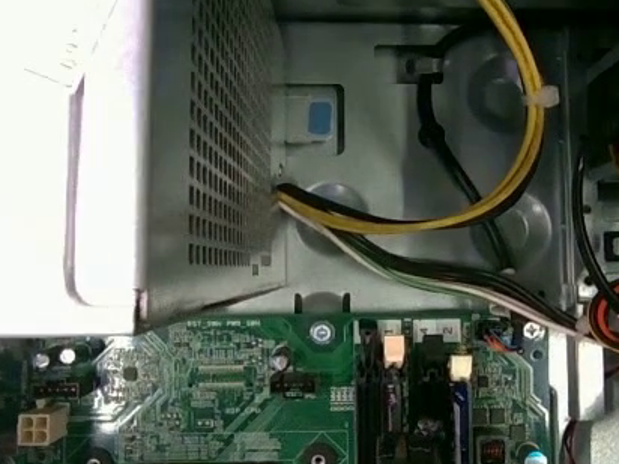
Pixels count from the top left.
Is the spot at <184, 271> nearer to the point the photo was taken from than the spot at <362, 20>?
Yes
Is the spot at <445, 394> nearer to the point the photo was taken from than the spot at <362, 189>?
Yes
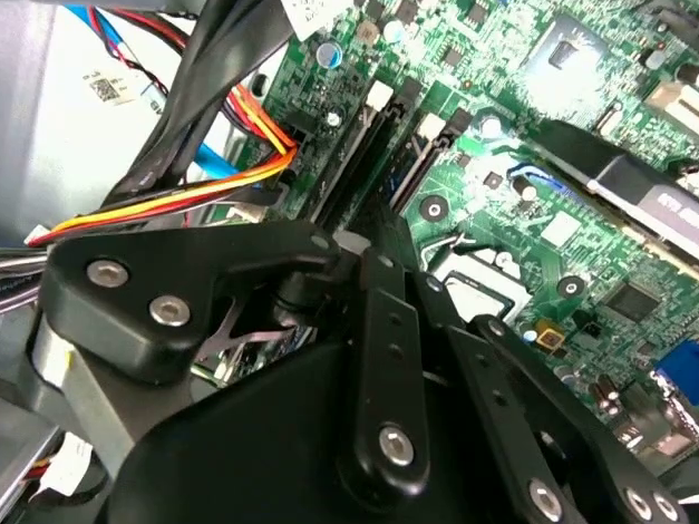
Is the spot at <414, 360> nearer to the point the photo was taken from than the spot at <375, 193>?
Yes
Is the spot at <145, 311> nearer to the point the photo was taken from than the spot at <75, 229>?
Yes
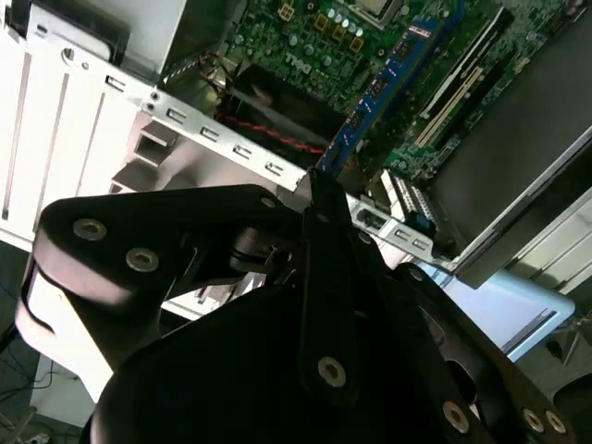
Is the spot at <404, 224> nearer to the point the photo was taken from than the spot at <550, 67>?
Yes
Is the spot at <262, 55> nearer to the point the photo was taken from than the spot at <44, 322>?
No
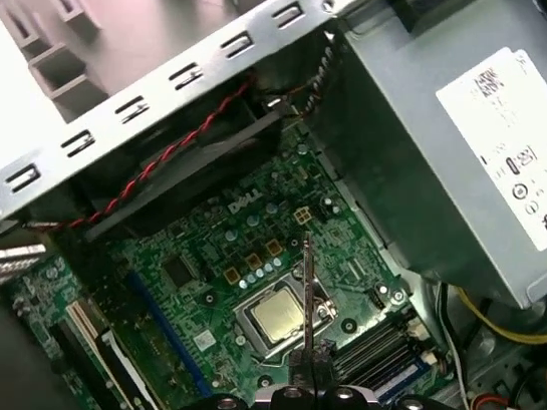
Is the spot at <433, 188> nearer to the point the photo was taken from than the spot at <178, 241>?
Yes
